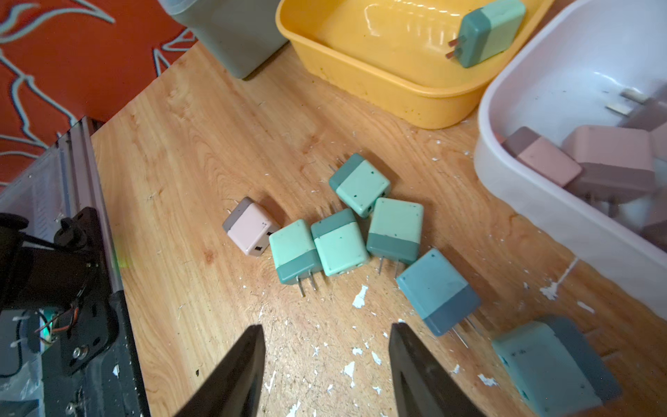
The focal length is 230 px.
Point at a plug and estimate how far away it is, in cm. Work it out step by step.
Pixel: (248, 225)
Edges: (235, 243), (266, 212)
Size in pixels = sqrt((266 - 235)^2 + (243 - 212)^2) = 44 px
Real size ≈ 4.2 cm
Depth = focal length * real size / size in pixels = 230 * 4.2 / 44 = 22.0 cm
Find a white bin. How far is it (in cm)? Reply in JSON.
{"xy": [596, 52], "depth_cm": 19.5}
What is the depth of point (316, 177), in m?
0.261
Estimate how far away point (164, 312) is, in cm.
26.1
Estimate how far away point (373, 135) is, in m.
0.257
